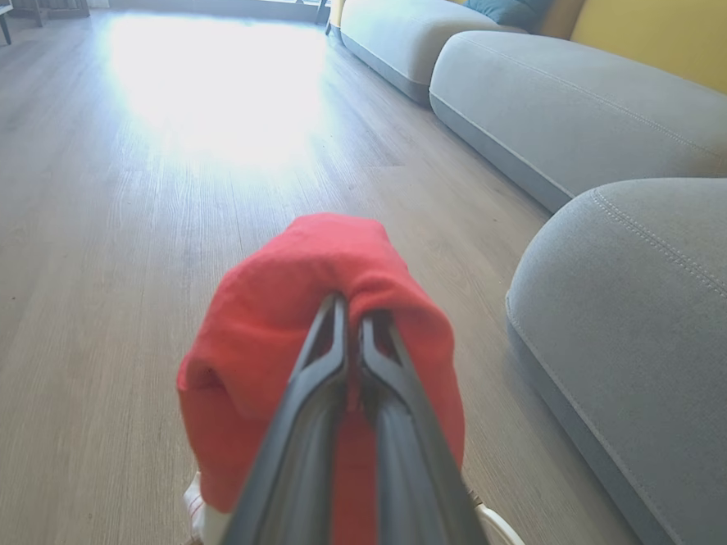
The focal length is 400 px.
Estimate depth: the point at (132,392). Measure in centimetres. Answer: 56.6 cm
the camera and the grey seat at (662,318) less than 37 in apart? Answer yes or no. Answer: yes
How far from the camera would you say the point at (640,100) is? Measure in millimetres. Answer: 840 mm
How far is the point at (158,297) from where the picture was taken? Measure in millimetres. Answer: 701 mm
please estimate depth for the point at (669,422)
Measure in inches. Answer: 15.5 in
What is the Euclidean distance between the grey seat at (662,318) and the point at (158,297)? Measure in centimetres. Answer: 72.5 cm
